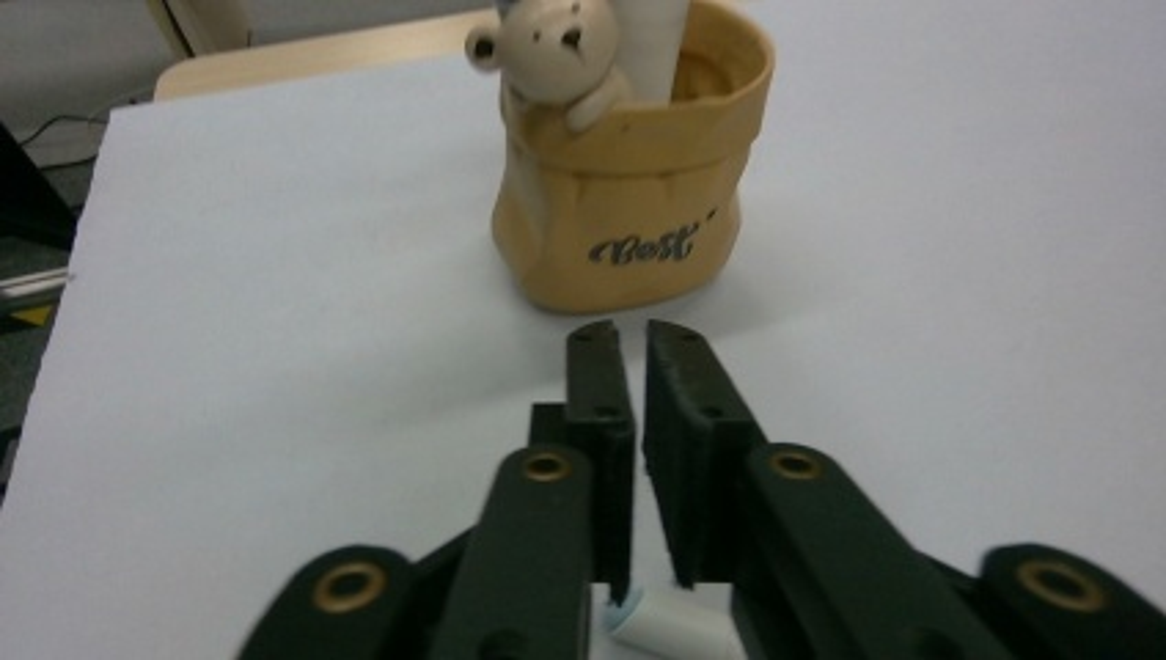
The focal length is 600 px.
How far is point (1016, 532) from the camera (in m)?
0.158
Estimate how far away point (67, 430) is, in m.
0.179
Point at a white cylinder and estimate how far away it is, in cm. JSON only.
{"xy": [661, 625], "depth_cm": 14.1}
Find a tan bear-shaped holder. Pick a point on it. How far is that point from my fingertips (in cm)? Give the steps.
Where the fingertips would meet: pixel (632, 370), depth ≈ 11.4 cm
Tan bear-shaped holder: pixel (617, 213), depth ≈ 16.6 cm
Forward = object depth − fingertip depth = 16.6 − 11.4 = 5.2 cm
Right of the fingertips ≈ 0.0 cm
Down from the fingertips ≈ -4.0 cm
Straight-line distance = √(forward² + right² + down²) = √(5.2² + 0.0² + (-4.0)²) = 6.6 cm
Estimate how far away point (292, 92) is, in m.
0.302
